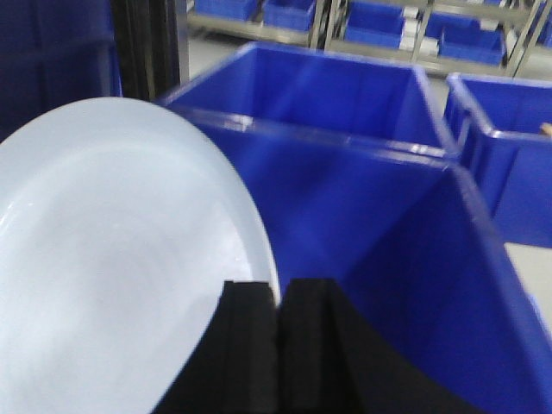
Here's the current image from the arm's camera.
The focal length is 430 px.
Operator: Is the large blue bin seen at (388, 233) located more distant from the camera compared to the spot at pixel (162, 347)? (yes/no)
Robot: yes
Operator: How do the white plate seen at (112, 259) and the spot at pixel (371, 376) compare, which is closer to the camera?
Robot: the spot at pixel (371, 376)
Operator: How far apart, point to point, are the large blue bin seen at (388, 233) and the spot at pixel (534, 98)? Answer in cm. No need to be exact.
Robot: 57 centimeters
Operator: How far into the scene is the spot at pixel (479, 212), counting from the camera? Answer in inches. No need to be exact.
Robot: 14 inches
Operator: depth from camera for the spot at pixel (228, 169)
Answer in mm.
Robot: 176 millimeters
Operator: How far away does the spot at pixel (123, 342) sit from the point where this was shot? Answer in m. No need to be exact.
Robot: 0.18 meters
